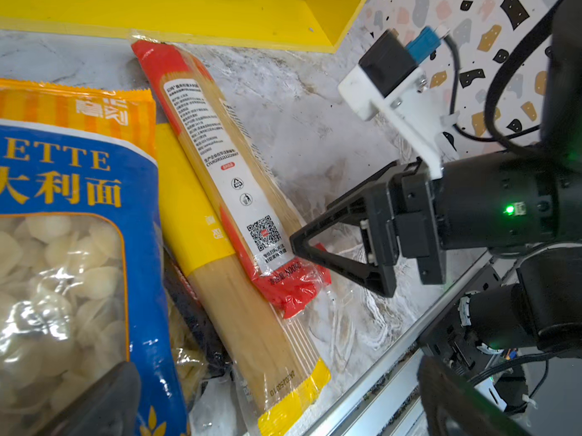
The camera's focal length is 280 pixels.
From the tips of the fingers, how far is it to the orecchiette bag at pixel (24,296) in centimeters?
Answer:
11 centimetres
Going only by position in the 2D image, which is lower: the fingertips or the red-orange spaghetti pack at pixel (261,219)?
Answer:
the fingertips
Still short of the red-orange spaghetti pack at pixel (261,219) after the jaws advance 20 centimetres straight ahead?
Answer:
no
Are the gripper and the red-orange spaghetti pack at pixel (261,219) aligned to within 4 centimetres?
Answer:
yes
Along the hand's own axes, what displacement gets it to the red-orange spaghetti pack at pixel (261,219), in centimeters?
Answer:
1 centimetre to the left, 2 centimetres down and 15 centimetres forward
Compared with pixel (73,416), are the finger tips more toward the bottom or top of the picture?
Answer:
top
